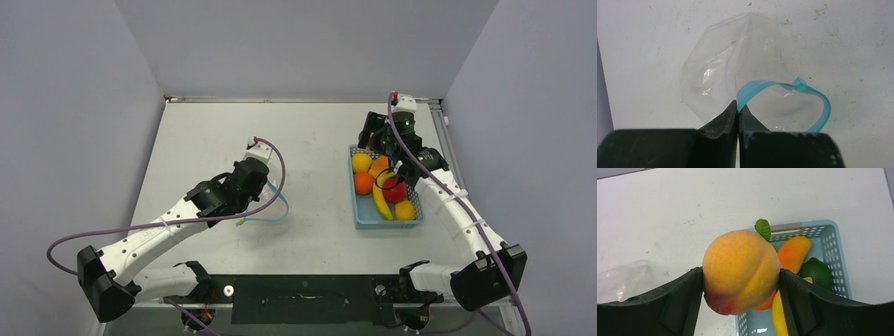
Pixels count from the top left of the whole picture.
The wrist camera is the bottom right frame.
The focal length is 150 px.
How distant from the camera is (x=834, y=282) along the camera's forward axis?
1.021 feet

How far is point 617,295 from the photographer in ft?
1.442

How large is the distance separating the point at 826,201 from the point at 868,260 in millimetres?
170

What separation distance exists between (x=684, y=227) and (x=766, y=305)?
31.2cm

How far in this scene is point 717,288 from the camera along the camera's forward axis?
0.122m

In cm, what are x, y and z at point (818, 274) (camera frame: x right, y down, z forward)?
(14.5, 4.4, 29.7)

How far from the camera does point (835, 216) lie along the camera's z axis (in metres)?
0.371

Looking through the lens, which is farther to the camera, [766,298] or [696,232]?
[696,232]

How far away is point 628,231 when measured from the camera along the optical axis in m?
0.472

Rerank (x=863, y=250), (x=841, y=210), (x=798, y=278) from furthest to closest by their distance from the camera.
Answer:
(x=841, y=210)
(x=863, y=250)
(x=798, y=278)

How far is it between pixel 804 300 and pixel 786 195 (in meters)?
0.370

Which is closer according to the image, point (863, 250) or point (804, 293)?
point (804, 293)

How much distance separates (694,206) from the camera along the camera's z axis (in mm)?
445

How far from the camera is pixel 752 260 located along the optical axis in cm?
12.3

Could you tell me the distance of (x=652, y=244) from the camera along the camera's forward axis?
1.471ft

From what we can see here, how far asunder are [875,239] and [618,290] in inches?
27.28

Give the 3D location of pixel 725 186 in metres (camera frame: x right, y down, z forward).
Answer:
(-0.055, -0.189, 0.439)
